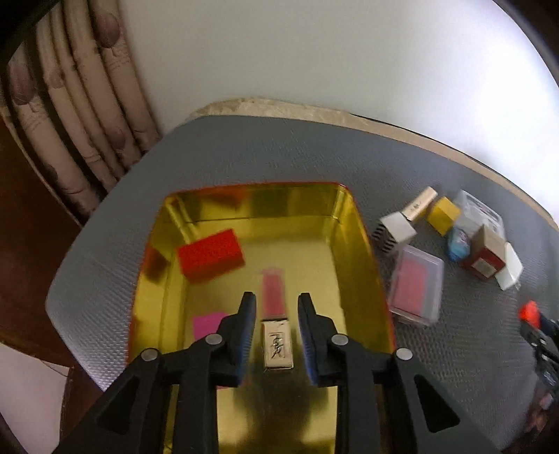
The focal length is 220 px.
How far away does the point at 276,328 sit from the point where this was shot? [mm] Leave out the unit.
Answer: 144
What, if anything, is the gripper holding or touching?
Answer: A small pink and white object, it seems
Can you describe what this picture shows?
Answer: A black two-fingered gripper reaches over an open, shiny gold container with a few small items in it, on a dark grey table with more small objects to the right and a curtain behind.
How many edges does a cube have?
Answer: Twelve
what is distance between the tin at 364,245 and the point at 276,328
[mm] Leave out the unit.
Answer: 93
